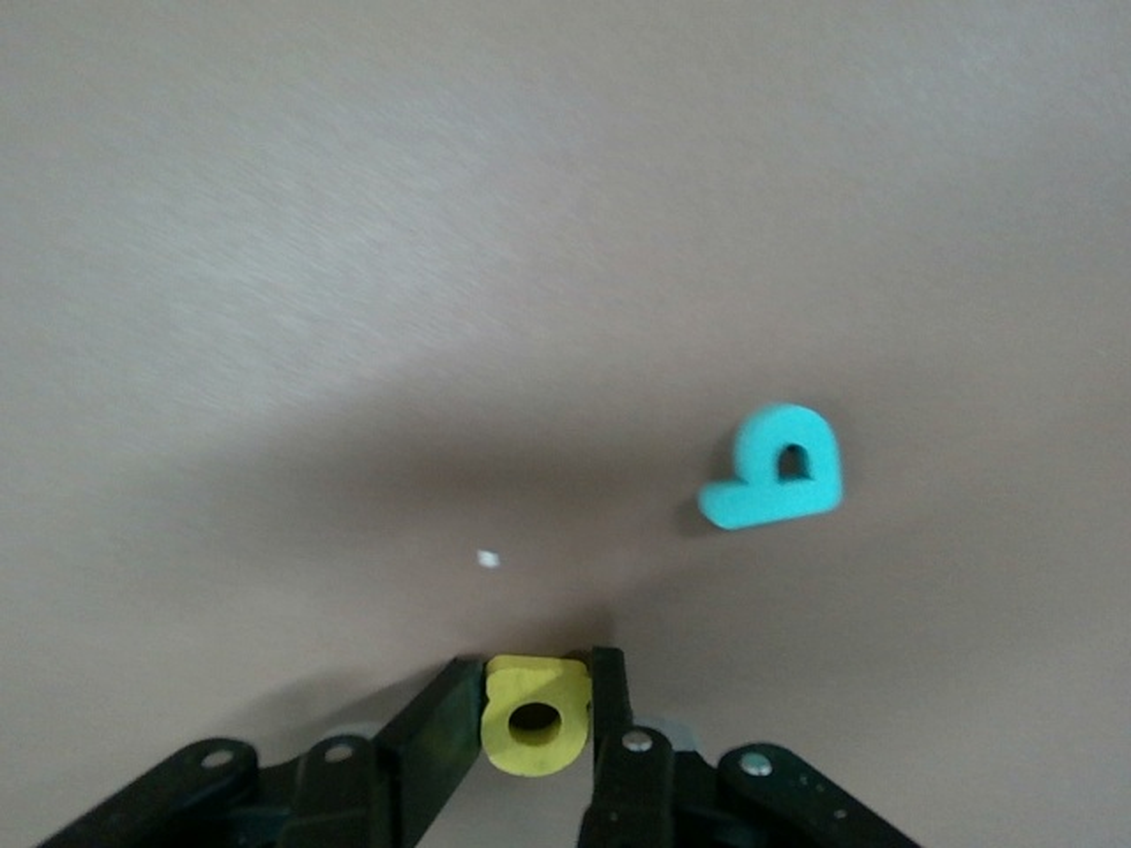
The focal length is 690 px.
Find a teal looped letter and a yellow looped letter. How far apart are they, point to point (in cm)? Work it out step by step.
Teal looped letter: at (776, 472), depth: about 16.2 cm
Yellow looped letter: at (536, 721), depth: about 15.7 cm
Offset across the image: about 8.0 cm
Depth offset = 16.2 - 15.7 = 0.5 cm
Straight-line distance = sqrt(offset across the image^2 + depth offset^2) = sqrt(8.0^2 + 0.5^2) = 8.0 cm
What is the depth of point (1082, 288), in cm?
17.2
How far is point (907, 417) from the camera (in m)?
0.168
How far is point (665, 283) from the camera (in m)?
0.155
